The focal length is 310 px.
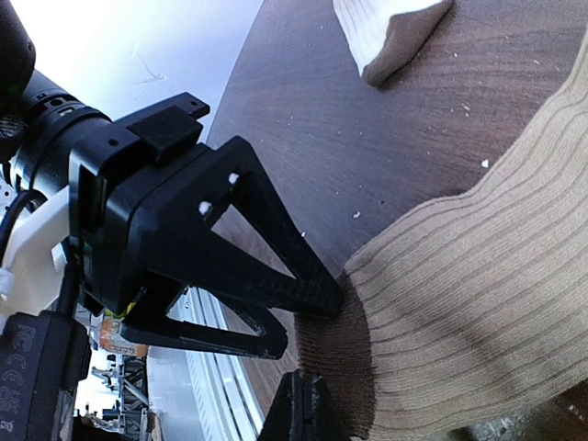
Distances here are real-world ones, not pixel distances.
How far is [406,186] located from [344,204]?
0.044 metres

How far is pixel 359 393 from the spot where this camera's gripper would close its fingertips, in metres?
0.032

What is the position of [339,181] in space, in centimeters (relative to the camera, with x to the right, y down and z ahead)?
(2.3, -2.1, 17.7)

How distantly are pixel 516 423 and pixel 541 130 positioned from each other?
9.0 centimetres

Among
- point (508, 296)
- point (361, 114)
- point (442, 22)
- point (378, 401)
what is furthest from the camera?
point (361, 114)

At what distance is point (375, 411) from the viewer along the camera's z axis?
0.330ft

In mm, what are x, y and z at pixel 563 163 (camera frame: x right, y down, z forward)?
(77, -16, 66)

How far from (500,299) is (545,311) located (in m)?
0.015

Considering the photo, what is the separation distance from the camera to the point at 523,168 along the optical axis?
0.259ft

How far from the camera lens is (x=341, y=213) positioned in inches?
6.66

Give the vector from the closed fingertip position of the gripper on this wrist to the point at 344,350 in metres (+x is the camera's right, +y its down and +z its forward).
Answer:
(0.017, 0.001, 0.030)

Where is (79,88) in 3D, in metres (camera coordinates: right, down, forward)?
(-0.456, -0.270, 0.499)

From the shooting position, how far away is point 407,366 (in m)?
0.097

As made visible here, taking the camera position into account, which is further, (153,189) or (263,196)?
(263,196)

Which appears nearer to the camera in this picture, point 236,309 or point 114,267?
point 114,267

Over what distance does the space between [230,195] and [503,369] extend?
0.370 ft

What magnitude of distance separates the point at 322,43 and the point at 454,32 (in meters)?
0.147

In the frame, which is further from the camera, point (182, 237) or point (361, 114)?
point (361, 114)

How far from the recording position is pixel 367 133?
164 mm

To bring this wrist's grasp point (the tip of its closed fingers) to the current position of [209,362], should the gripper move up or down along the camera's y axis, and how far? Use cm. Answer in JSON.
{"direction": "down", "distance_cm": 10.0}

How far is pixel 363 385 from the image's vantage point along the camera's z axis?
10.9 centimetres

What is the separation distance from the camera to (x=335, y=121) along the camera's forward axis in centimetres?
19.4

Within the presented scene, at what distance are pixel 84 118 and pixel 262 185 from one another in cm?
8.4

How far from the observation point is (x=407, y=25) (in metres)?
0.133

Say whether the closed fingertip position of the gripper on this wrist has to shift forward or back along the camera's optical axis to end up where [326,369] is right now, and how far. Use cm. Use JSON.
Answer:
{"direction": "forward", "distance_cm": 3.2}

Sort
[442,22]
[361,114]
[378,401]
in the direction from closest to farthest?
1. [378,401]
2. [442,22]
3. [361,114]

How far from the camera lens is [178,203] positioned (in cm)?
8.4
